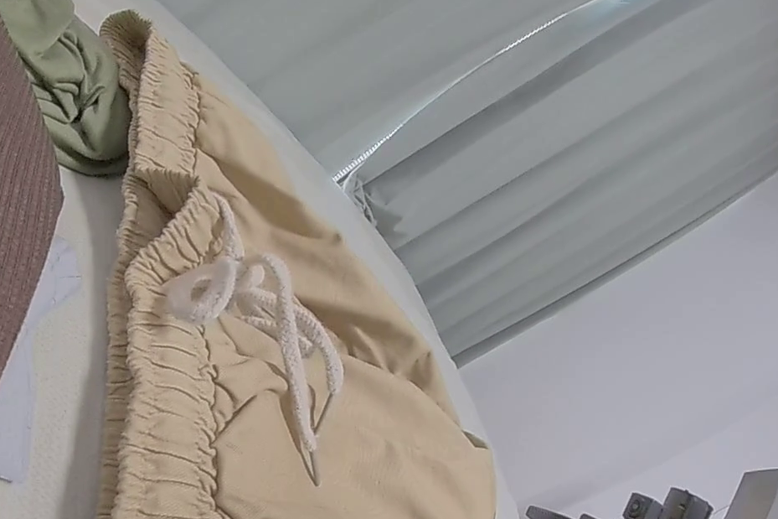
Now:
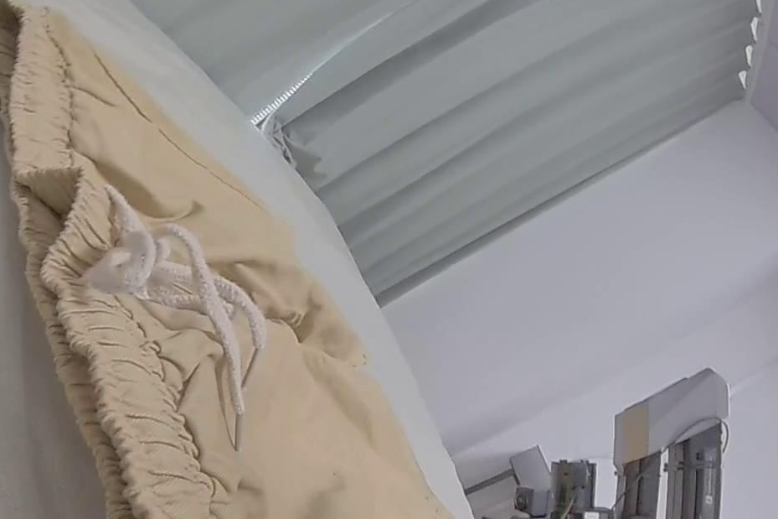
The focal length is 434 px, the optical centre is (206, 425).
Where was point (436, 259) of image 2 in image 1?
[513, 321]
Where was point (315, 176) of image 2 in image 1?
[395, 235]
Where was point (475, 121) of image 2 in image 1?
[556, 180]
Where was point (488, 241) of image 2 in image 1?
[567, 303]
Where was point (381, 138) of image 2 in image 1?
[462, 198]
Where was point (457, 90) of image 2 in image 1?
[539, 149]
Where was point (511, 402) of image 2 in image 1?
[586, 472]
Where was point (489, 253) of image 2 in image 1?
[567, 316]
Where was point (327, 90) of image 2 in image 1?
[410, 149]
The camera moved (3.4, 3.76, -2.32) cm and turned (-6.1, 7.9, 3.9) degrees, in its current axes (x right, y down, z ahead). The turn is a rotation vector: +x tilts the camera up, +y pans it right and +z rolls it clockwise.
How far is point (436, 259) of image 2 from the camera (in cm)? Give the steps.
Match in image 1: (513, 321)
Lens distortion: too large to triangulate
Depth: about 198.7 cm
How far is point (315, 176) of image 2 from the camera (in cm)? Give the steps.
Match in image 1: (395, 235)
Lens distortion: too large to triangulate
Depth: about 145.5 cm
